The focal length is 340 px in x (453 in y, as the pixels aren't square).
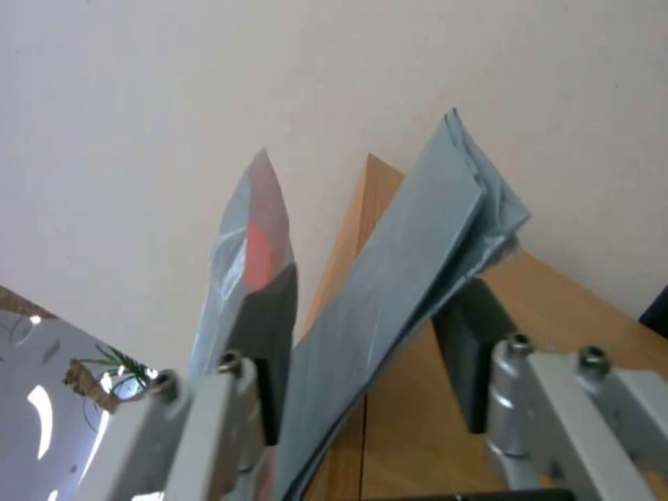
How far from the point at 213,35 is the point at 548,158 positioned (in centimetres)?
41.6

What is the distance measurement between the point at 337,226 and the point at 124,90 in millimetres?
303

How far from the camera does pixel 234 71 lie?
411 millimetres

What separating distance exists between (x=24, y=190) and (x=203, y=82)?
0.317 meters

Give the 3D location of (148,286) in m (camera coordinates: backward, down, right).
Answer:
(-0.526, 0.041, -0.287)

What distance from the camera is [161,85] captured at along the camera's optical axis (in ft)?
1.394

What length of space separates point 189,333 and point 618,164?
620mm

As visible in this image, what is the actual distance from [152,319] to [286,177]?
0.298 metres

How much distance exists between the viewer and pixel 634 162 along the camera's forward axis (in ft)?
1.306

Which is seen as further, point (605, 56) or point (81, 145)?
point (81, 145)

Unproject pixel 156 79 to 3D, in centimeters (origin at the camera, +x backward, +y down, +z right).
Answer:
(-42.3, -16.2, -22.1)

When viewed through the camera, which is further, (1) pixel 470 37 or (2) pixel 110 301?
(2) pixel 110 301

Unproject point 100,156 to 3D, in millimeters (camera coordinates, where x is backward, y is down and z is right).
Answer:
(-465, -98, -321)

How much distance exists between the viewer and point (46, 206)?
50.1 cm

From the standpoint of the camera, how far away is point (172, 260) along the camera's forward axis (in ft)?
1.658

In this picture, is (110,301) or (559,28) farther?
(110,301)

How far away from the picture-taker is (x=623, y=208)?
0.416 m

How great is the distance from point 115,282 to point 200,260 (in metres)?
0.153

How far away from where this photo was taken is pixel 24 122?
1.508ft

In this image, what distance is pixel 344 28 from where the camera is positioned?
38.4 cm

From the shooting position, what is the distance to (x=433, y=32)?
37.6 cm
